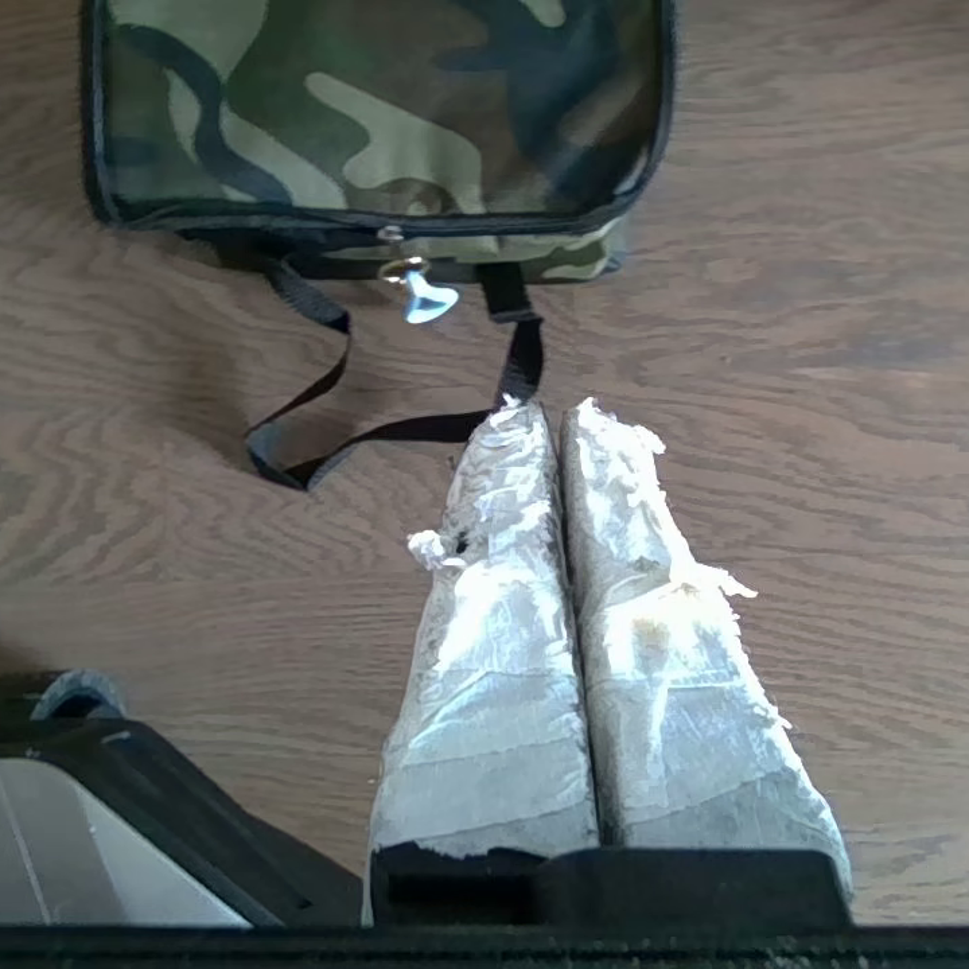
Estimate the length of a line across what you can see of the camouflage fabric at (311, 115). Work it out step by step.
True size: about 29.9 cm
Edge pixels: (96, 115), (661, 115)
Size in the image = 661 - 96 = 565 px
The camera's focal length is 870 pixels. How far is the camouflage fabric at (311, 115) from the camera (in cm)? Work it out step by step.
Distance = focal length * true size / size in the image = 870 * 29.9 / 565 = 46.0 cm
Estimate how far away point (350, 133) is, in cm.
45.9
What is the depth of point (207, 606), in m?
0.622
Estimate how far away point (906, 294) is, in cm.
58.7
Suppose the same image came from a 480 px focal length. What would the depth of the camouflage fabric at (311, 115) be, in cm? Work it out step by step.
Distance = focal length * true size / size in the image = 480 * 29.9 / 565 = 25.4 cm
